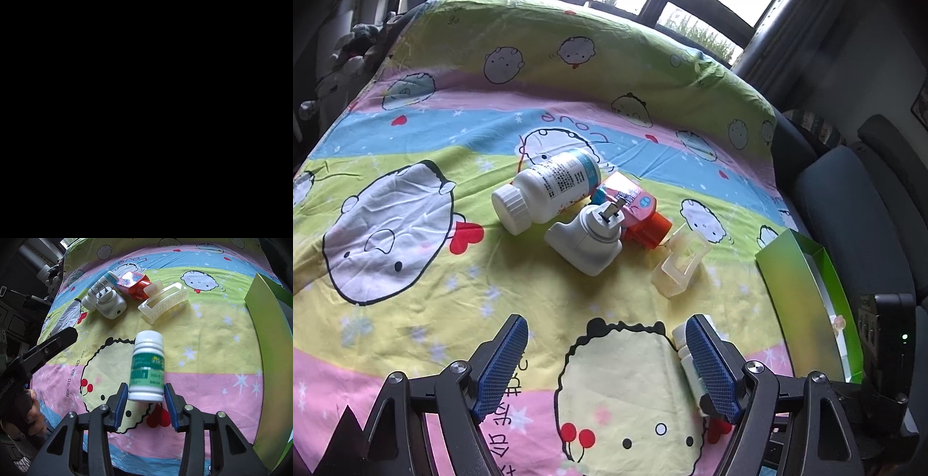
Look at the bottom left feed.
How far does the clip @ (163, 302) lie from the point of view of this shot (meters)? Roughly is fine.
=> 0.15
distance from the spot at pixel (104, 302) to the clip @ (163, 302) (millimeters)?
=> 100
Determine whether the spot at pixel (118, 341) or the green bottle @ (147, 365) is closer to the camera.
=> green bottle @ (147, 365)
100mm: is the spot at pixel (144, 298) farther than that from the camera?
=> yep
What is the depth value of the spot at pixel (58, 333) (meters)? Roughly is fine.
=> 0.08
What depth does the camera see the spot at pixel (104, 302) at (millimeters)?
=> 166
